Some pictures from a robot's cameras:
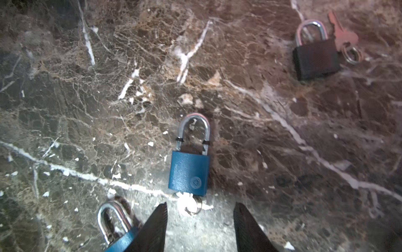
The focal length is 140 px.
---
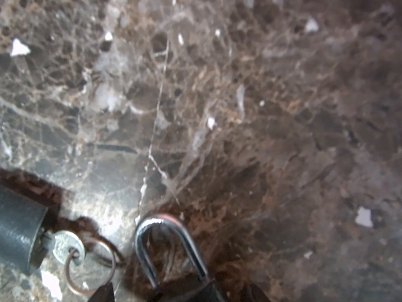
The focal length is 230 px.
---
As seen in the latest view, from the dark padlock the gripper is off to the right.
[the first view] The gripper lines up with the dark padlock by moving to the right.
